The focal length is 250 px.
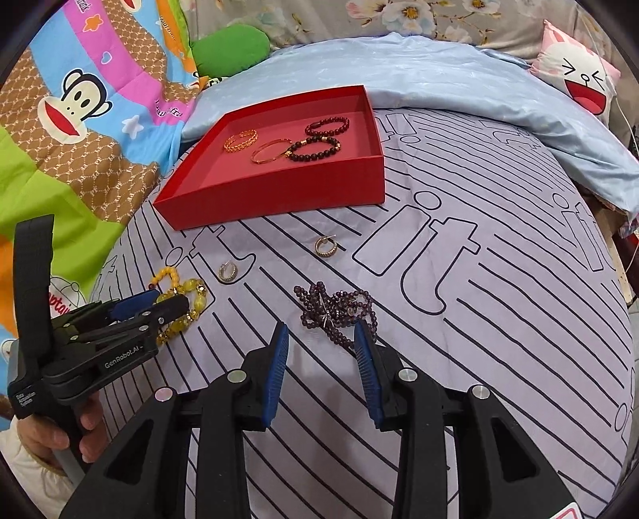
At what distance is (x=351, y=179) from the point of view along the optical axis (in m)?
0.190

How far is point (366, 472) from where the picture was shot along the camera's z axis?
0.107 metres

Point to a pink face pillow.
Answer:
[579,76]

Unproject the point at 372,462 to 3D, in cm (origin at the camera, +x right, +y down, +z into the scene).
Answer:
(3.0, 11.3, 11.0)

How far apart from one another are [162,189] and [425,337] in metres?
0.298

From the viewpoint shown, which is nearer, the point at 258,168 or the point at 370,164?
the point at 370,164

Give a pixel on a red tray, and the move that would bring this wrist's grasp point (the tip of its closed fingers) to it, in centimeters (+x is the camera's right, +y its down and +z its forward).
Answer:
(280, 196), offset (-3.7, -10.0, 8.1)

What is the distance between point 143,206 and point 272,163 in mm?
237

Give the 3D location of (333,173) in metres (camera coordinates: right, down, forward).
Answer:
(0.010, -0.075, 0.186)

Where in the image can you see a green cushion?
[228,48]

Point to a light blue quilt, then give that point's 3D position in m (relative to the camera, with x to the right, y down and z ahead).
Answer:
[459, 80], at (0.276, -0.374, 0.324)

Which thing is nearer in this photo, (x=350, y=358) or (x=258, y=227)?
(x=350, y=358)

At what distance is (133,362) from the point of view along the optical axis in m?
0.108

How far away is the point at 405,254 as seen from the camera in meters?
0.181

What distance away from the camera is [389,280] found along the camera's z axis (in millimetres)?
173

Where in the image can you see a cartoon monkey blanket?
(80, 112)

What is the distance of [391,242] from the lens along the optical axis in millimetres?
190

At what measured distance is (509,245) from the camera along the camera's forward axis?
0.532ft

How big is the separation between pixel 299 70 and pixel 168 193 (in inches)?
19.68

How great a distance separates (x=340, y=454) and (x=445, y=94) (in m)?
0.461

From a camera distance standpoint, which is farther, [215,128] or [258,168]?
[215,128]

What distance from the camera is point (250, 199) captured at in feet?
0.703

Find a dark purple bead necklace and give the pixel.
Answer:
(336, 308)
